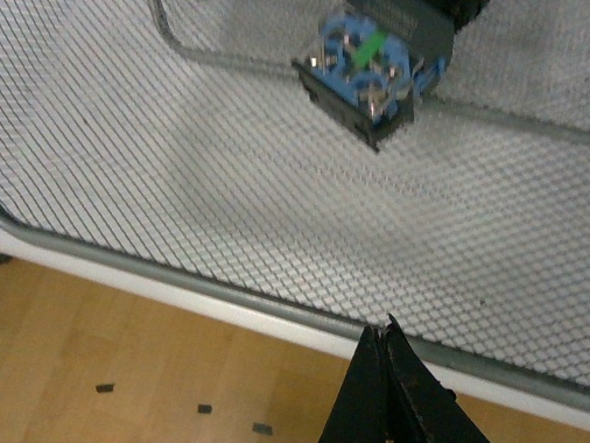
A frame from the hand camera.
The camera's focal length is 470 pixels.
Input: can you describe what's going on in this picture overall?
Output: a pale, textured mesh-like surface with a grey rim and a white edge fills most of the view, with a wood-look surface below it that has a few small dark marks. near the top there's a dark blocky object with a blue, green and metallic-looking end. a dark pointed gripper part pokes in from the bottom.
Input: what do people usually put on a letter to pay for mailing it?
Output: a postage stamp
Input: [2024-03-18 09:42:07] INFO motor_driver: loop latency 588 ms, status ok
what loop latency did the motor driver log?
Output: 588 ms
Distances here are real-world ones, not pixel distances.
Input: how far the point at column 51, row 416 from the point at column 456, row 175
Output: Approx. 1060 mm
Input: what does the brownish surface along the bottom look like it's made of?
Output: wood, or something wood-look
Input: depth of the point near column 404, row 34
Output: Approx. 141 mm
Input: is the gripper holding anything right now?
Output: nothing that i can see
